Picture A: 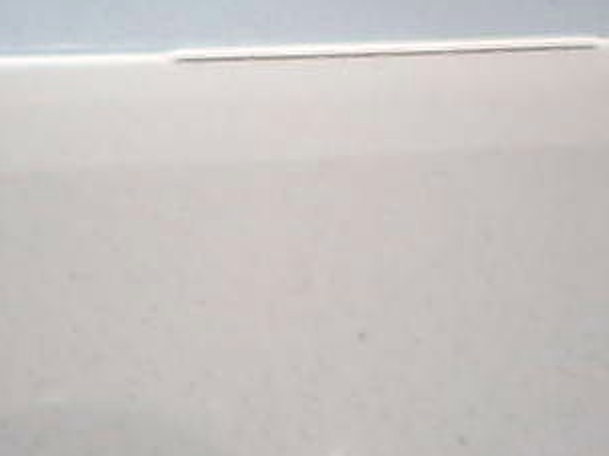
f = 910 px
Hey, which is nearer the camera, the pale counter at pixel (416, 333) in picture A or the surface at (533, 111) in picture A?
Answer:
When the pale counter at pixel (416, 333) in picture A and the surface at (533, 111) in picture A are compared by distance to the camera, the closer is the pale counter at pixel (416, 333) in picture A.
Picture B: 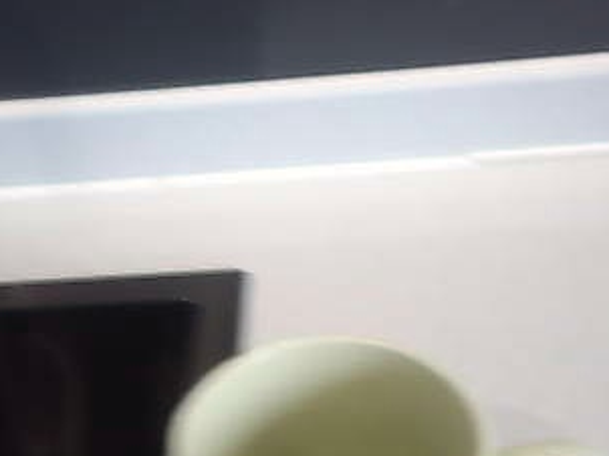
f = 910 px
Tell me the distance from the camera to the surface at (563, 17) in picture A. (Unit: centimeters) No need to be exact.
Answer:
The scene depth at the surface at (563, 17) in picture A is 43 cm.
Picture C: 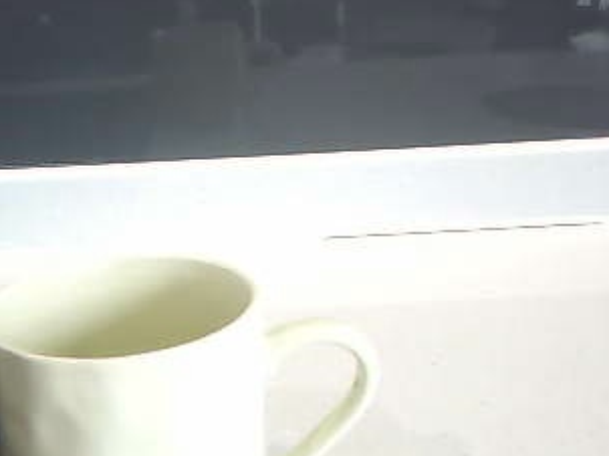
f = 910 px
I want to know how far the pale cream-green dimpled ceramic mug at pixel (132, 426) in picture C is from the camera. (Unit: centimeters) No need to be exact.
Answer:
In camera coordinates, the pale cream-green dimpled ceramic mug at pixel (132, 426) in picture C has a depth of 26 cm.
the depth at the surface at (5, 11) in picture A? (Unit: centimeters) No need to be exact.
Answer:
The picture puts the surface at (5, 11) in picture A at a depth of 37 cm.
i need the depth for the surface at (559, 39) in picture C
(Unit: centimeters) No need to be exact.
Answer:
The range from the camera to the surface at (559, 39) in picture C is 63 cm.
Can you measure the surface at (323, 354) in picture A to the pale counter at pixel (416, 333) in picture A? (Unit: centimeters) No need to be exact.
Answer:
The surface at (323, 354) in picture A and the pale counter at pixel (416, 333) in picture A are 3 cm apart.
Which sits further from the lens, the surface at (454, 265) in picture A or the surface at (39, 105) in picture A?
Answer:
Between the surface at (39, 105) in picture A and the surface at (454, 265) in picture A, the one lying at greater depth is the surface at (39, 105) in picture A.
